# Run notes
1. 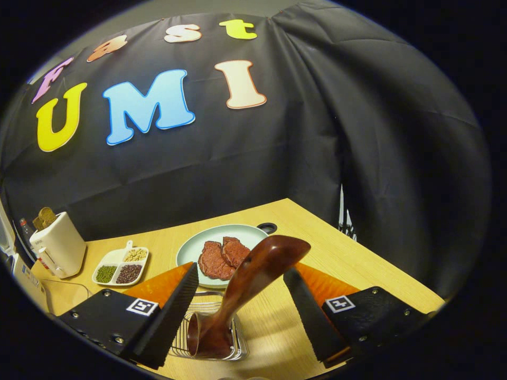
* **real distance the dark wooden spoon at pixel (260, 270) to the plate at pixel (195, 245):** 0.30 m
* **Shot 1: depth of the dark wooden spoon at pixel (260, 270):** 0.09 m
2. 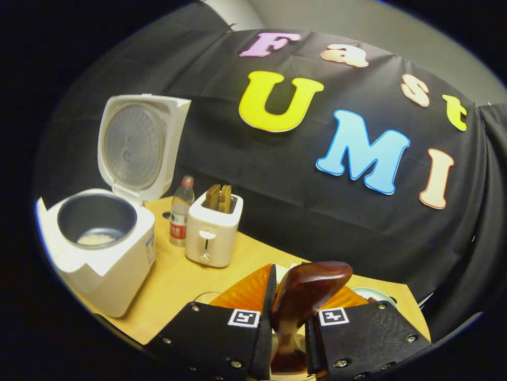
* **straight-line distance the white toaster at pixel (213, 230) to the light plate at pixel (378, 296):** 0.51 m
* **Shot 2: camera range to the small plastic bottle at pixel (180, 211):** 0.40 m
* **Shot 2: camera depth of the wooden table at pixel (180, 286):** 0.29 m
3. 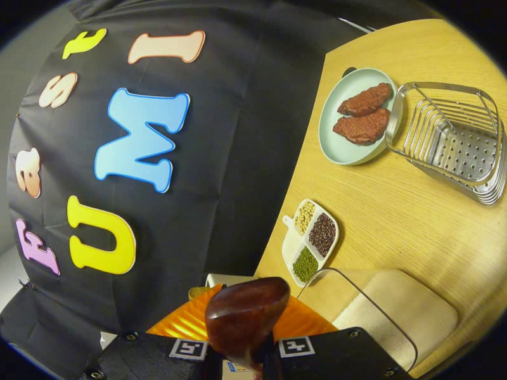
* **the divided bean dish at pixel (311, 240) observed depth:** 0.35 m
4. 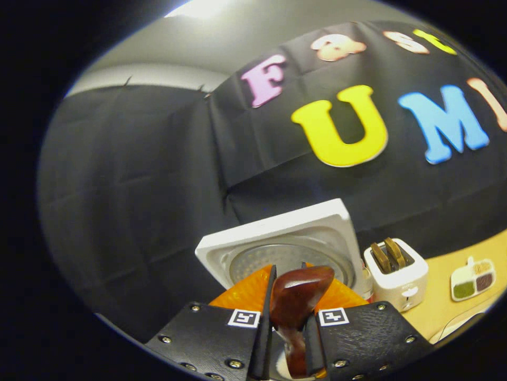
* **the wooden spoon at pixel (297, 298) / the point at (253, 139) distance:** 0.77 m
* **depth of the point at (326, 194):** 0.58 m
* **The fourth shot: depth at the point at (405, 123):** 0.35 m
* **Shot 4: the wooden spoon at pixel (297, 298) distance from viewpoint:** 0.06 m
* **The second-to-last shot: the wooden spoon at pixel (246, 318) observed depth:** 0.06 m
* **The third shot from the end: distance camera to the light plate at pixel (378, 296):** 0.30 m
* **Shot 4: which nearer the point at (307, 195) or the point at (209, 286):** the point at (307, 195)
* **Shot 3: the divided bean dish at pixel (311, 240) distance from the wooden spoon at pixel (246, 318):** 0.31 m
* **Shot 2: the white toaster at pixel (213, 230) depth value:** 0.35 m
